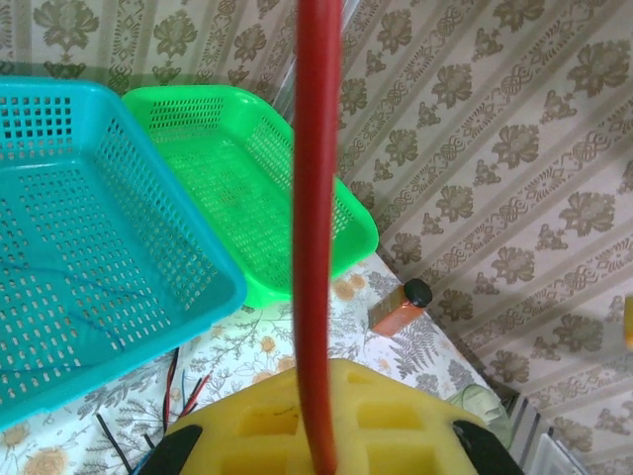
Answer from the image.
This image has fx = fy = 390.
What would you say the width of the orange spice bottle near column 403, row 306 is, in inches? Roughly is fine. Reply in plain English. The real-world width of the orange spice bottle near column 403, row 306 is close to 2 in.
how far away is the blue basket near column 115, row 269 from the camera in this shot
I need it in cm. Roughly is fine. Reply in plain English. The camera is separated from the blue basket near column 115, row 269 by 46 cm.
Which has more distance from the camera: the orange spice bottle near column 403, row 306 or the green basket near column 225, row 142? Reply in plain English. For the green basket near column 225, row 142 versus the orange spice bottle near column 403, row 306, the deeper object is the green basket.
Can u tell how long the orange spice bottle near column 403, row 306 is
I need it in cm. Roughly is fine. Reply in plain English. Along its longest axis, the orange spice bottle near column 403, row 306 measures 11 cm.
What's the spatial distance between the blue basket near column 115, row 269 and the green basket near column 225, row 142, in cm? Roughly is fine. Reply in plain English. The Euclidean distance from the blue basket near column 115, row 269 to the green basket near column 225, row 142 measures 33 cm.
